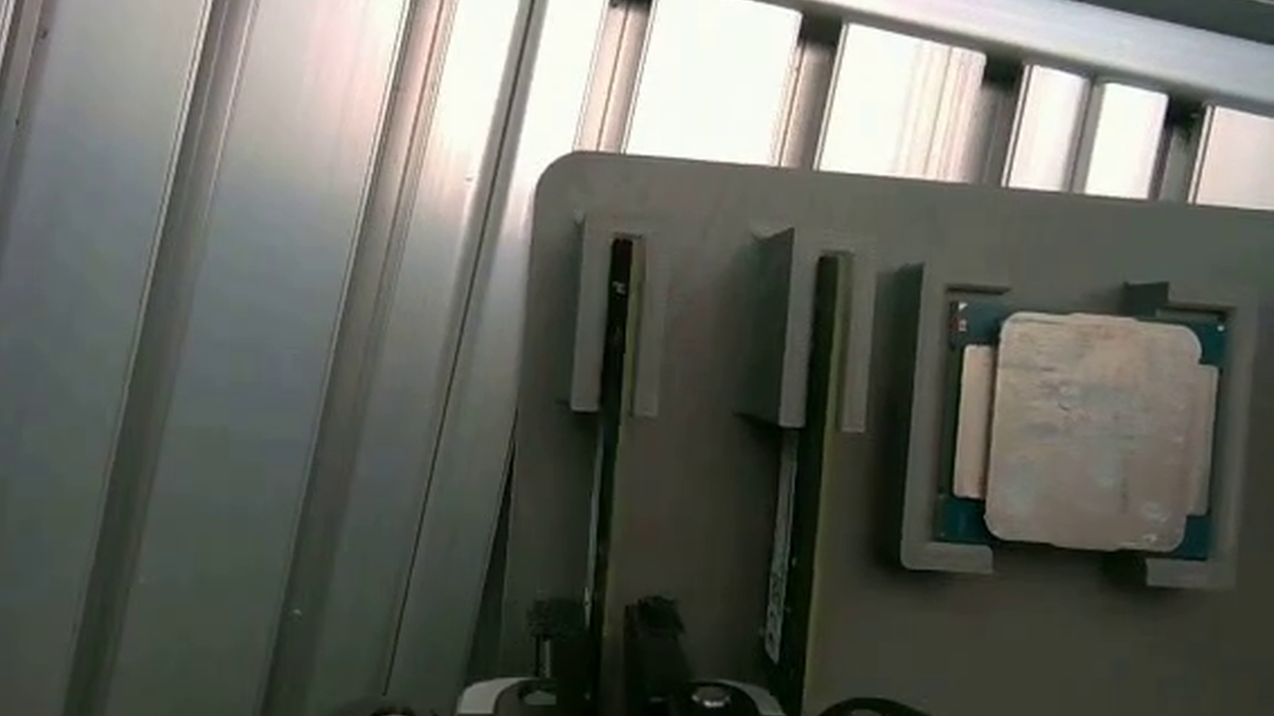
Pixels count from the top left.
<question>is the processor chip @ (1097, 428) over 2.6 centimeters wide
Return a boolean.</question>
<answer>True</answer>
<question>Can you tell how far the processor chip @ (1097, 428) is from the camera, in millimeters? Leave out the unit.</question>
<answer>162</answer>
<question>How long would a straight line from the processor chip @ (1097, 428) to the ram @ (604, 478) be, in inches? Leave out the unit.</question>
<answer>3.6</answer>
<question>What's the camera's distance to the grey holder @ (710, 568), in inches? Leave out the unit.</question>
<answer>6.8</answer>
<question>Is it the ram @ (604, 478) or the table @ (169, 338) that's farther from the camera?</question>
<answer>table</answer>
